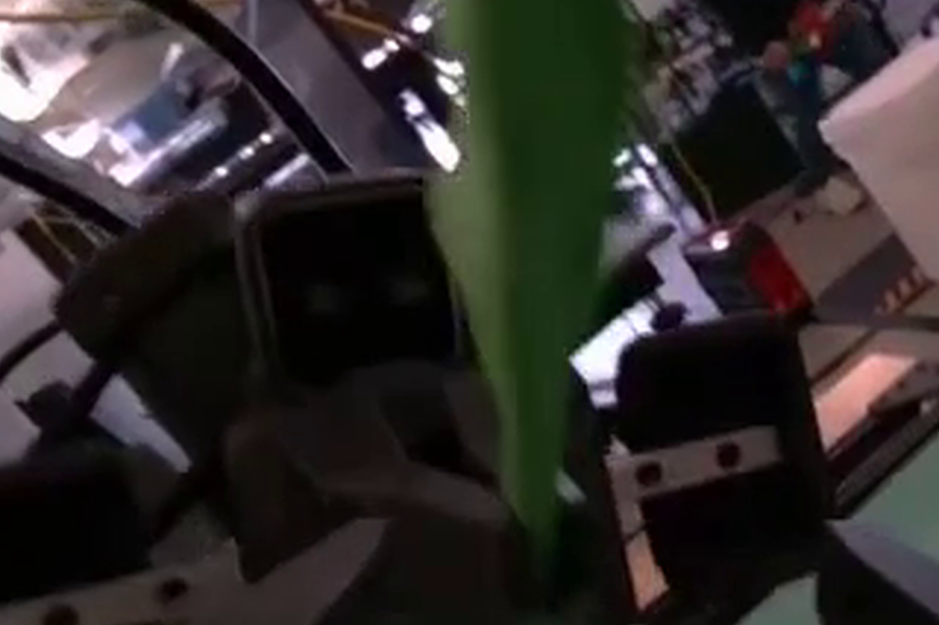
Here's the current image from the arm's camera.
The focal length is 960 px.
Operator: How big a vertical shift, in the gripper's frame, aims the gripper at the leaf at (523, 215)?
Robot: 4.0 centimeters up
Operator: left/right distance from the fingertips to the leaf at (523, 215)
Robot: 1.1 centimeters to the left
